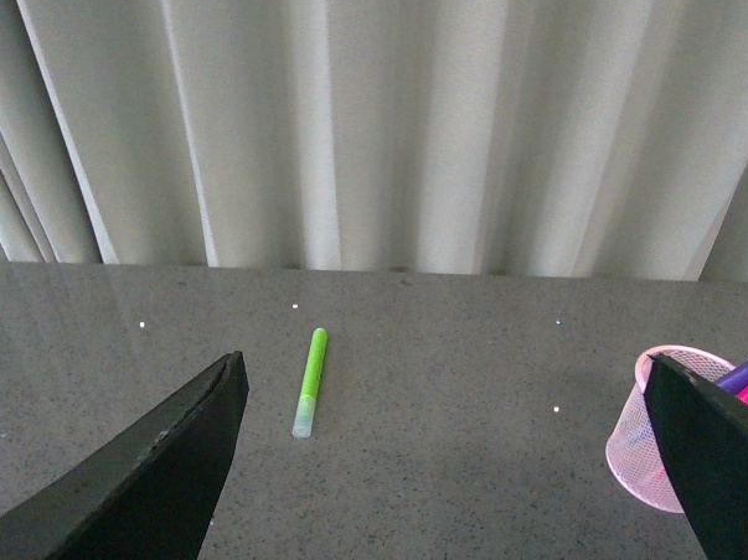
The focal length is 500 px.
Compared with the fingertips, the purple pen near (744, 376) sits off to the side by 9.0 inches to the right.
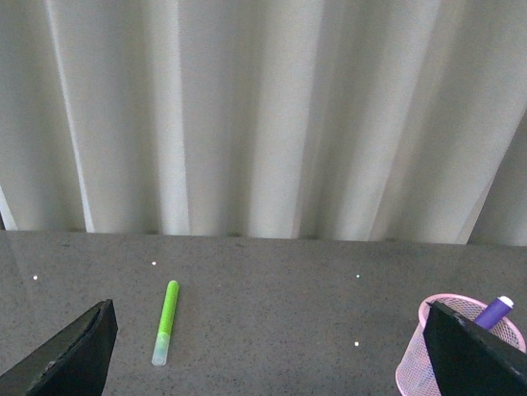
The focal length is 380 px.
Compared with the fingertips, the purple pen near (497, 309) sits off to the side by 8.6 inches to the right.
